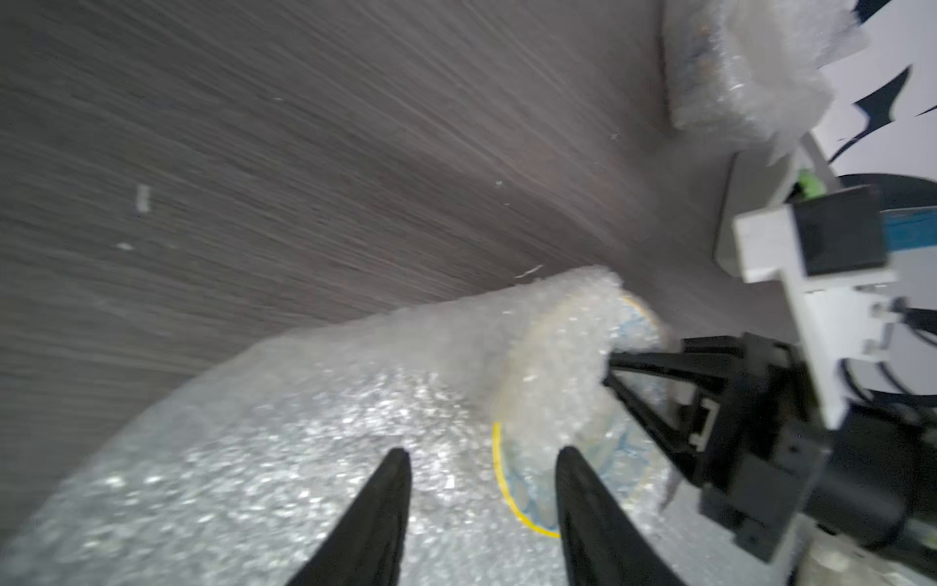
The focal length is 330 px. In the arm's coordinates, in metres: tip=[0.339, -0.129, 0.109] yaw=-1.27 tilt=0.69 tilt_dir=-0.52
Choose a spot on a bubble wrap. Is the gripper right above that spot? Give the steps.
Bubble wrap: pixel (213, 495)
Where the gripper would land: (386, 385)
Gap right in the image ≈ -0.072 m
Gap up in the image ≈ -0.030 m
Image right, in the arm's axes = (cos(yaw), sin(yaw)) = (cos(-1.27), sin(-1.27)) = (0.296, -0.955)
Image up, in the arm's axes = (-sin(yaw), cos(yaw)) = (0.955, 0.296)
Move = gap right × image right + gap up × image up = -0.072 × (0.296, -0.955) + (-0.030) × (0.955, 0.296) = (-0.050, 0.060) m
New position = tip + move = (0.339, -0.129) + (-0.050, 0.060) = (0.289, -0.069) m
Length of the move = √((-0.050)² + 0.060²) = 0.078 m
Lined up (within 0.02 m)? 0.078 ≥ 0.02, so no
